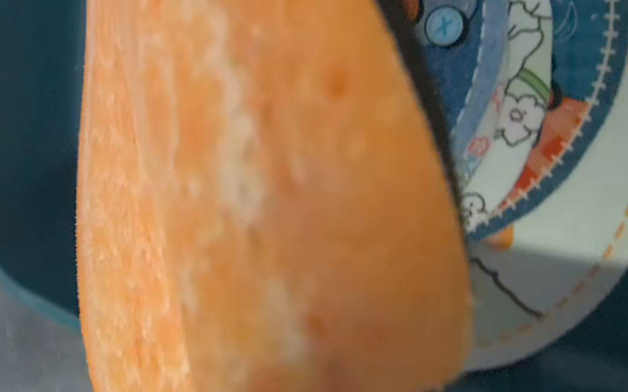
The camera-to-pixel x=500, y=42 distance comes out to 187 mm.
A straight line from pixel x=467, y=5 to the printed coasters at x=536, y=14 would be 23 mm long.
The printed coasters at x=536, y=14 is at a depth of 186 mm.
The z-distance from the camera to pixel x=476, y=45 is 188 mm.
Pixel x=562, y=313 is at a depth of 211 mm.
